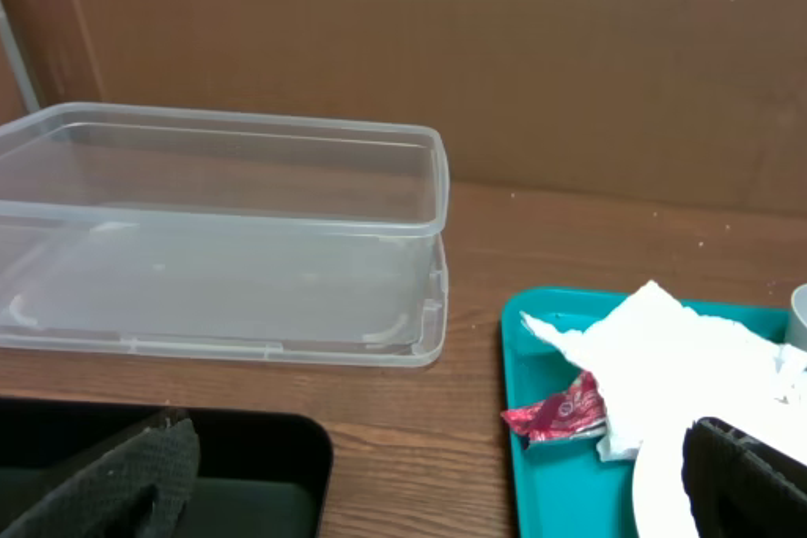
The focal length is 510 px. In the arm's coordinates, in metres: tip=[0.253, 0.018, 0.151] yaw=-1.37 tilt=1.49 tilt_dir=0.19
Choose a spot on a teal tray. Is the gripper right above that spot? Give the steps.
Teal tray: at (573, 490)
Going straight down, the gripper lands: below the picture
Offset right in the picture ≈ 0.084 m
Offset up in the picture ≈ 0.103 m
Picture right, in the arm's axes = (cos(yaw), sin(yaw)) = (cos(-1.37), sin(-1.37)) = (0.199, -0.980)
Picture up, in the arm's axes = (-sin(yaw), cos(yaw)) = (0.980, 0.199)
Move = offset right × picture right + offset up × picture up = 0.084 × (0.199, -0.980) + 0.103 × (0.980, 0.199) = (0.118, -0.062) m
Target = tip + move = (0.253, 0.018) + (0.118, -0.062) = (0.371, -0.044) m
Length of the move = √(0.118² + (-0.062)²) = 0.133 m
Lined up (within 0.02 m)? 0.133 ≥ 0.02, so no
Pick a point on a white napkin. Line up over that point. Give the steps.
White napkin: at (674, 362)
Going straight down, the gripper lands: below the picture
Offset right in the picture ≈ 0.165 m
Offset up in the picture ≈ 0.187 m
Picture right, in the arm's axes = (cos(yaw), sin(yaw)) = (cos(-1.37), sin(-1.37)) = (0.199, -0.980)
Picture up, in the arm's axes = (-sin(yaw), cos(yaw)) = (0.980, 0.199)
Move = offset right × picture right + offset up × picture up = 0.165 × (0.199, -0.980) + 0.187 × (0.980, 0.199) = (0.216, -0.124) m
Target = tip + move = (0.253, 0.018) + (0.216, -0.124) = (0.469, -0.106) m
Length of the move = √(0.216² + (-0.124)²) = 0.249 m
Lined up to begin with (within 0.02 m)? 0.249 ≥ 0.02, so no
